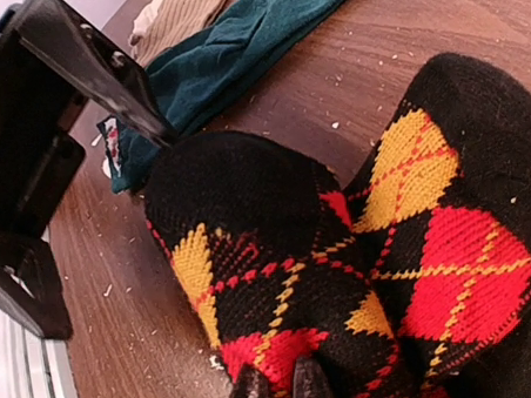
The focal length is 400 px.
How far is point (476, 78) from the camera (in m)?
0.101
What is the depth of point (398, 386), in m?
0.081
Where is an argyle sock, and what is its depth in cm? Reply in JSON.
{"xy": [249, 218], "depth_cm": 9.6}
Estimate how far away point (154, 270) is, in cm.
19.0
